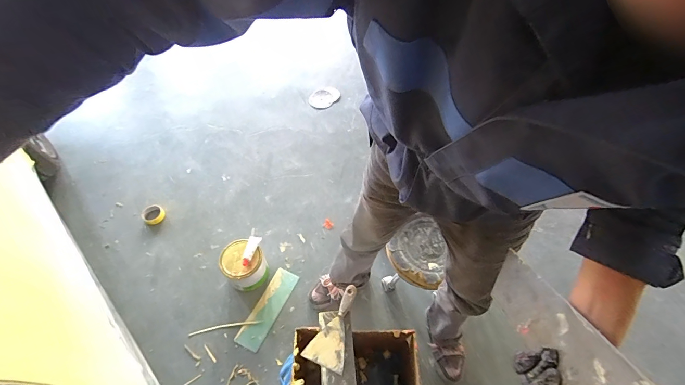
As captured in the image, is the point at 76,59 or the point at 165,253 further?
the point at 165,253

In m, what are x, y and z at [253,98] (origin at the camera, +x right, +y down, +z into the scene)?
(-0.511, -0.544, 1.936)

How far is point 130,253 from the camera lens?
1.437m

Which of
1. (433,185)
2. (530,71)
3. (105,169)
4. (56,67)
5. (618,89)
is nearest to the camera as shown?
(618,89)

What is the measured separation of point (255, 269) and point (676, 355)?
170.7cm

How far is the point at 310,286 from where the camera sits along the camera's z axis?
134.4 centimetres

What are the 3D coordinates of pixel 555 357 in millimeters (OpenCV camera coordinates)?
(242, 188, 382)

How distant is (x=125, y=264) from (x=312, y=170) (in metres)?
0.912

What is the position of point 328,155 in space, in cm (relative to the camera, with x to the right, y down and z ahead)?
(-7.5, -19.4, 175.8)

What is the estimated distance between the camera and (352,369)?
858mm

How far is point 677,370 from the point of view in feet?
4.341

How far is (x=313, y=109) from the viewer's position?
1970mm

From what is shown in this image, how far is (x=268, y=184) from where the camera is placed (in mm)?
1652

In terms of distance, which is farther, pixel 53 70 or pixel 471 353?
pixel 471 353

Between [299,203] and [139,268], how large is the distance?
71.6 centimetres

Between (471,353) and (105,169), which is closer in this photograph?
(471,353)

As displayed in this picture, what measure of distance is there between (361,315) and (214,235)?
72.4cm

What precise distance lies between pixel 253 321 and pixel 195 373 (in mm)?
247

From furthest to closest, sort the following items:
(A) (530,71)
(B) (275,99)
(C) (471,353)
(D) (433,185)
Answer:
1. (B) (275,99)
2. (C) (471,353)
3. (D) (433,185)
4. (A) (530,71)

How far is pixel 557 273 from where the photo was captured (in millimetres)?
1340

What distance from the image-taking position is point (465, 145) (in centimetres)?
27.2

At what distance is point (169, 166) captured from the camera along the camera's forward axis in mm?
1716

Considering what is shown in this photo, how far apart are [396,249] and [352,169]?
0.581 metres
